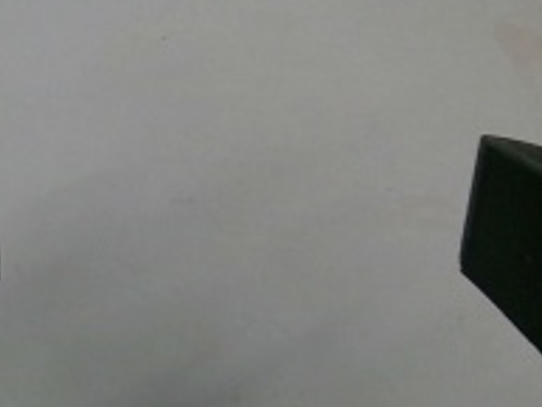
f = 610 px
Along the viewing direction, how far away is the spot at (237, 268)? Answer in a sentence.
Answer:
From the look of it, the spot at (237, 268) is 16.0cm from the camera.
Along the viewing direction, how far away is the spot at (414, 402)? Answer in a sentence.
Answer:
The spot at (414, 402) lies at roughly 15.3cm from the camera.
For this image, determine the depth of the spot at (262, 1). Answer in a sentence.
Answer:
The spot at (262, 1) sits 21.1cm from the camera.
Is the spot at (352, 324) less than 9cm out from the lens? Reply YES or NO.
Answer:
NO
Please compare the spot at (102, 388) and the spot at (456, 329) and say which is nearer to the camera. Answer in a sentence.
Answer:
Of the two, the spot at (102, 388) and the spot at (456, 329), the one nearest the camera is the spot at (102, 388).
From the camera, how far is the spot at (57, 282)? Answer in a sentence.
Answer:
The spot at (57, 282) has a depth from the camera of 14.7cm.
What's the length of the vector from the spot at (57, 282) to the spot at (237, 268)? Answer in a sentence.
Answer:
The direct distance between the spot at (57, 282) and the spot at (237, 268) works out to 4.6cm.
